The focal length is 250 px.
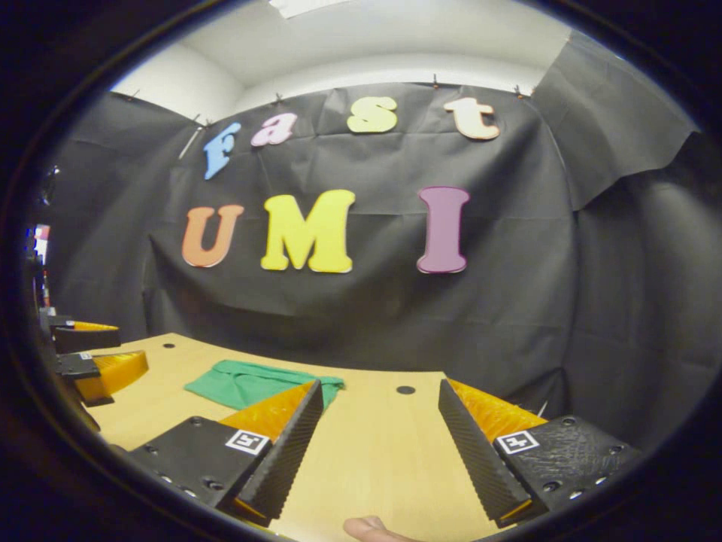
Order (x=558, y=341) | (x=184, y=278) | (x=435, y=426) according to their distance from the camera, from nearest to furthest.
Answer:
(x=435, y=426)
(x=558, y=341)
(x=184, y=278)

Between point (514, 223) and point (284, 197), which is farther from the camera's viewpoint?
point (284, 197)

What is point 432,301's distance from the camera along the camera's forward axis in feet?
2.367

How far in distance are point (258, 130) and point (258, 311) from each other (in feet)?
3.199

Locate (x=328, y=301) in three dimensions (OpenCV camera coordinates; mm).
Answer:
(-109, 113, 780)

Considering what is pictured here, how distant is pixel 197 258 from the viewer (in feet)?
2.827

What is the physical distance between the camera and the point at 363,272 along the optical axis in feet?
2.484

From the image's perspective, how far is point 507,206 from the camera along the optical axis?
65.4 cm

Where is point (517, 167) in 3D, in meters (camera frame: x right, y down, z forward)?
(0.544, -0.428, 0.642)

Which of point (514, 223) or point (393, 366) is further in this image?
point (393, 366)

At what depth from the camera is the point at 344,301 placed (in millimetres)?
773

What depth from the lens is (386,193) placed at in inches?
30.05

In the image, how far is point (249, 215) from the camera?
0.869 meters

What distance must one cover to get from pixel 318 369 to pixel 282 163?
895 millimetres

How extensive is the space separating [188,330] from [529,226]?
144.0 centimetres

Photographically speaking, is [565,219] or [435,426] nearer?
[435,426]

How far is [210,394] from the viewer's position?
42.9 cm

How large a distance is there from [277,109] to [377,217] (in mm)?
932

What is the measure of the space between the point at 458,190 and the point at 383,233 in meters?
0.302

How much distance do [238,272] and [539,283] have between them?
1.057 metres

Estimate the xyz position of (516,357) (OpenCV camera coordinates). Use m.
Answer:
(0.476, 0.303, 0.584)

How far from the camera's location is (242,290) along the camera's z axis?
2.734 feet

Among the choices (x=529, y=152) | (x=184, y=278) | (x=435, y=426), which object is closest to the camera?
(x=435, y=426)
